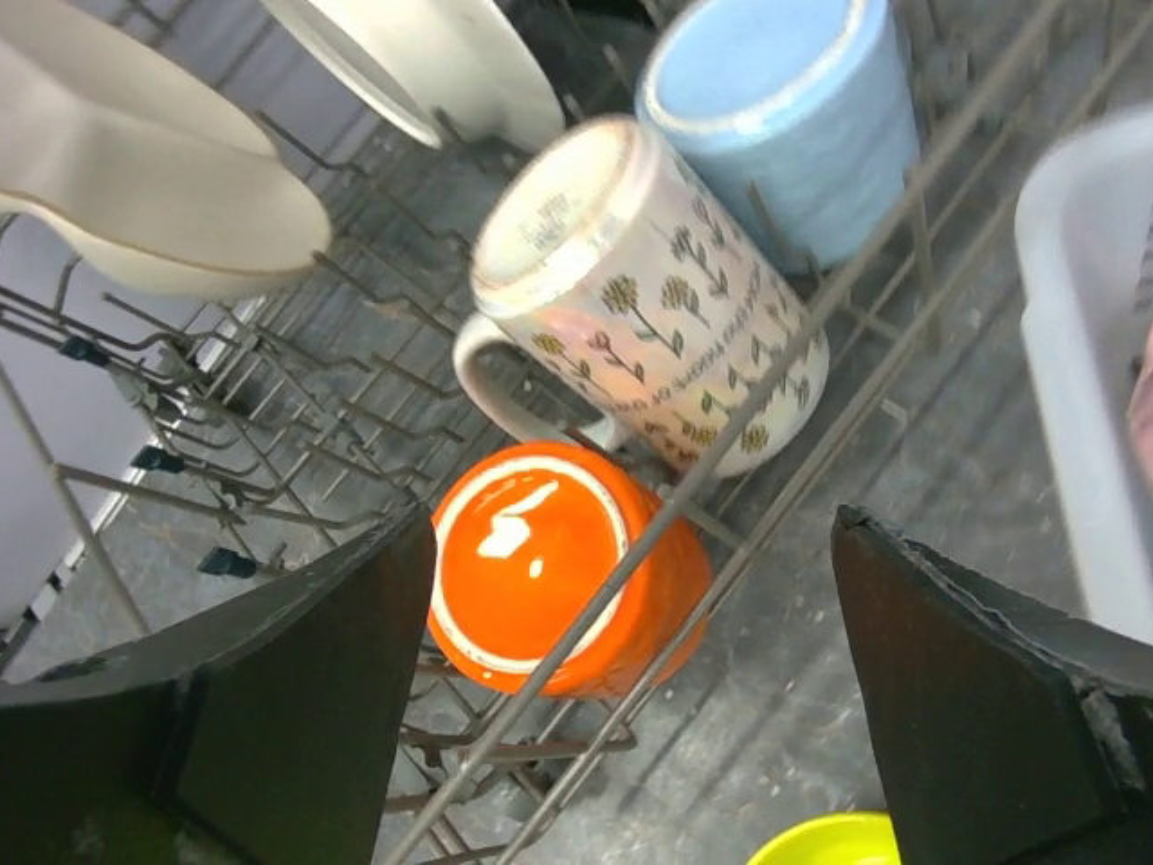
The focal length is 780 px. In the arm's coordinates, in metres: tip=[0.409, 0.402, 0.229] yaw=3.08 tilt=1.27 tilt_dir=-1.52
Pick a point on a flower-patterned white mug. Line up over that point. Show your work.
Flower-patterned white mug: at (626, 283)
Where the gripper would land: (812, 639)
Offset right in the image: about -0.025 m
Offset up in the image: about 0.092 m
Image right, in the arm's axes = (cos(yaw), sin(yaw)) = (cos(3.08), sin(3.08)) = (-0.998, 0.062)
Image up, in the arm's axes = (-sin(yaw), cos(yaw)) = (-0.062, -0.998)
Move = offset right * image right + offset up * image up = -0.025 * (-0.998, 0.062) + 0.092 * (-0.062, -0.998) = (0.019, -0.093) m
Target = tip + move = (0.409, 0.402) + (0.019, -0.093) = (0.428, 0.309) m
Length of the move = sqrt(0.019^2 + (-0.093)^2) = 0.095 m
Lined up to begin with (within 0.02 m)? 0.095 >= 0.02, so no
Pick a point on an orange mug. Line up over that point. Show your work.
Orange mug: at (541, 518)
Where the gripper would land: (812, 639)
Offset right in the image: about -0.065 m
Offset up in the image: about 0.028 m
Image right, in the arm's axes = (cos(yaw), sin(yaw)) = (cos(3.08), sin(3.08)) = (-0.998, 0.062)
Image up, in the arm's axes = (-sin(yaw), cos(yaw)) = (-0.062, -0.998)
Move = offset right * image right + offset up * image up = -0.065 * (-0.998, 0.062) + 0.028 * (-0.062, -0.998) = (0.063, -0.032) m
Target = tip + move = (0.409, 0.402) + (0.063, -0.032) = (0.472, 0.370) m
Length of the move = sqrt(0.063^2 + (-0.032)^2) = 0.071 m
Lined up to begin with (within 0.02 m)? 0.071 >= 0.02, so no
